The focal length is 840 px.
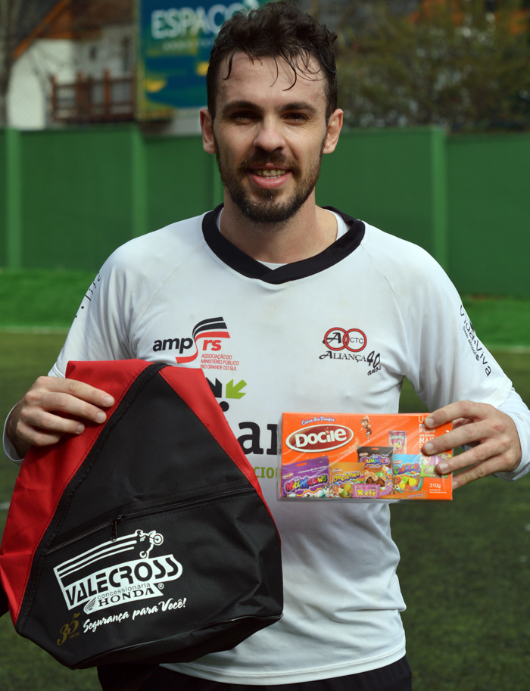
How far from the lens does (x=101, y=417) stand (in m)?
1.56

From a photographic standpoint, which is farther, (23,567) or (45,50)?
(45,50)

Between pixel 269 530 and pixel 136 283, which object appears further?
pixel 136 283

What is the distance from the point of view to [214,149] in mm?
1859

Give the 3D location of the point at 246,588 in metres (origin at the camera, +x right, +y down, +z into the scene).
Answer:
(-0.03, 0.43, 1.48)

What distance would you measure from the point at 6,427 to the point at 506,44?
55.9ft

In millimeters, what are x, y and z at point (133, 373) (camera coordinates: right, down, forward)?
(-249, 53, 1590)

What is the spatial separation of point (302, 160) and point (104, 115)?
22696 mm

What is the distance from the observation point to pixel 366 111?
17703mm

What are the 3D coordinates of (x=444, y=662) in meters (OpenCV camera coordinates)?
(0.70, 1.24, 3.29)

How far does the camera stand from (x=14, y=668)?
324cm

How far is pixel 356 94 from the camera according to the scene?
58.1 feet

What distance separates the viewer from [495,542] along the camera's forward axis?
14.5 feet

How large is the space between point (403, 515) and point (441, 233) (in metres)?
8.80

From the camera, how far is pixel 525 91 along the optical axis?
1673 cm

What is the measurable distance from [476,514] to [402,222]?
28.5 feet

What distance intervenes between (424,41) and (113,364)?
17078mm

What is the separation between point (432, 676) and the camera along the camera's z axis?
3.20 metres

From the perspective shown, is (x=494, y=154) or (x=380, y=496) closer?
(x=380, y=496)

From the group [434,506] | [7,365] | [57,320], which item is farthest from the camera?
[57,320]

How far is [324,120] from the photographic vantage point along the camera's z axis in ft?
5.94

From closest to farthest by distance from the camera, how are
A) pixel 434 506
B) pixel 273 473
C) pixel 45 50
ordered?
pixel 273 473, pixel 434 506, pixel 45 50

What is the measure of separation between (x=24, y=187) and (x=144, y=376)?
14.1 metres
